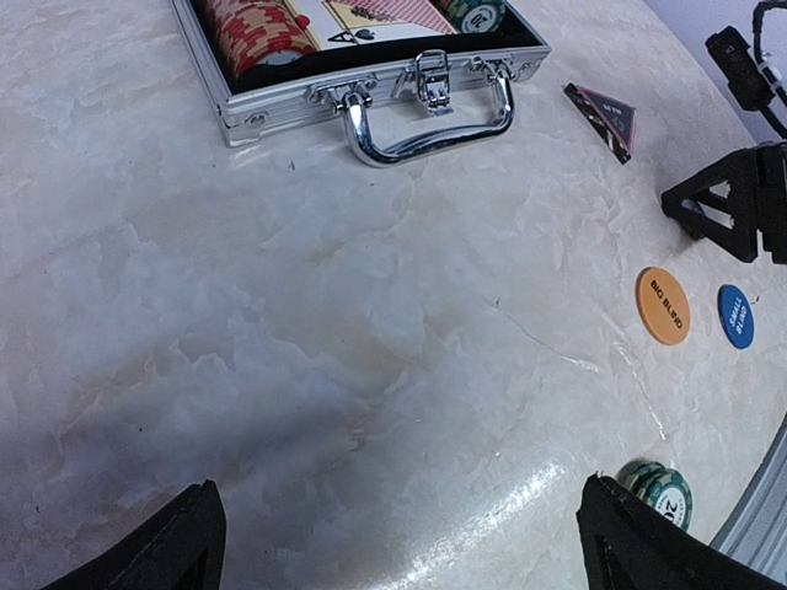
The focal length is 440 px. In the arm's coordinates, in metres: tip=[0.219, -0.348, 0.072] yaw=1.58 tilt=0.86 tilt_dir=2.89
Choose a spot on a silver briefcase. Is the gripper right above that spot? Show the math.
Silver briefcase: at (427, 68)
Going straight down, the gripper lands at: (350, 490)
Error right in the image ≈ 0.028 m
Error up in the image ≈ 0.188 m
Image right, in the arm's axes = (cos(yaw), sin(yaw)) = (cos(1.58), sin(1.58)) = (-0.009, 1.000)
Image up, in the arm's axes = (-sin(yaw), cos(yaw)) = (-1.000, -0.009)
Move = error right * image right + error up * image up = 0.028 * (-0.009, 1.000) + 0.188 * (-1.000, -0.009) = (-0.188, 0.026) m
New position = tip + move = (0.219, -0.348) + (-0.188, 0.026) = (0.031, -0.322) m
Length of the move = sqrt((-0.188)^2 + 0.026^2) = 0.190 m
Lined up (within 0.02 m)? 0.190 >= 0.02, so no
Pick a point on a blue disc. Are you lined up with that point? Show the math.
Blue disc: at (735, 316)
Going straight down, the gripper lands at: (350, 490)
Error right in the image ≈ 0.277 m
Error up in the image ≈ 0.084 m
Image right, in the arm's axes = (cos(yaw), sin(yaw)) = (cos(1.58), sin(1.58)) = (-0.009, 1.000)
Image up, in the arm's axes = (-sin(yaw), cos(yaw)) = (-1.000, -0.009)
Move = error right * image right + error up * image up = 0.277 * (-0.009, 1.000) + 0.084 * (-1.000, -0.009) = (-0.086, 0.276) m
New position = tip + move = (0.219, -0.348) + (-0.086, 0.276) = (0.133, -0.072) m
Length of the move = sqrt((-0.086)^2 + 0.276^2) = 0.289 m
Lined up (within 0.02 m)? 0.289 >= 0.02, so no
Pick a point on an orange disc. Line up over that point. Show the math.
Orange disc: at (662, 304)
Going straight down, the gripper lands at: (350, 490)
Error right in the image ≈ 0.184 m
Error up in the image ≈ 0.087 m
Image right, in the arm's axes = (cos(yaw), sin(yaw)) = (cos(1.58), sin(1.58)) = (-0.009, 1.000)
Image up, in the arm's axes = (-sin(yaw), cos(yaw)) = (-1.000, -0.009)
Move = error right * image right + error up * image up = 0.184 * (-0.009, 1.000) + 0.087 * (-1.000, -0.009) = (-0.089, 0.183) m
New position = tip + move = (0.219, -0.348) + (-0.089, 0.183) = (0.130, -0.165) m
Length of the move = sqrt((-0.089)^2 + 0.183^2) = 0.203 m
Already lined up (within 0.02 m)? 0.203 >= 0.02, so no
